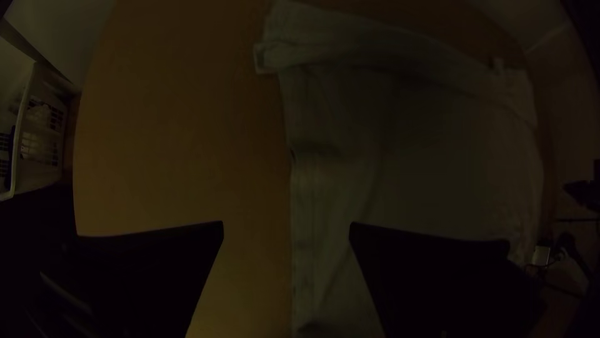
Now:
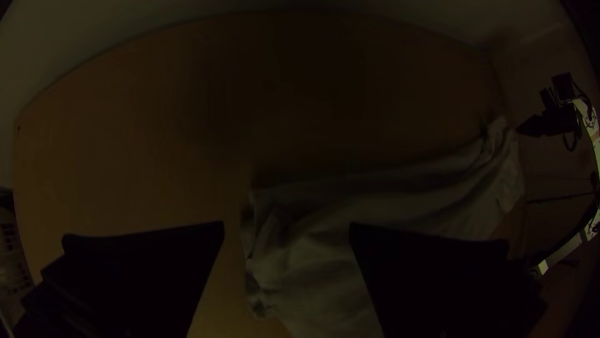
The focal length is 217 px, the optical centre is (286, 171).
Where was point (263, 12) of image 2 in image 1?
out of view
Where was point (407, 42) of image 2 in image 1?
out of view
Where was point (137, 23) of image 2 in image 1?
out of view
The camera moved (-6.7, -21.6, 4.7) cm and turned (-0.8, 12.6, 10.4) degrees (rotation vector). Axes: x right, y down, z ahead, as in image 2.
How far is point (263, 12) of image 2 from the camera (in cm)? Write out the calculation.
Same point in image 1: out of view, so can't triangulate
Depth by eye ≈ 20.4 cm
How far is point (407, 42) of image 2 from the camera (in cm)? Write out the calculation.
Same point in image 1: out of view, so can't triangulate
Depth by eye ≈ 26.3 cm
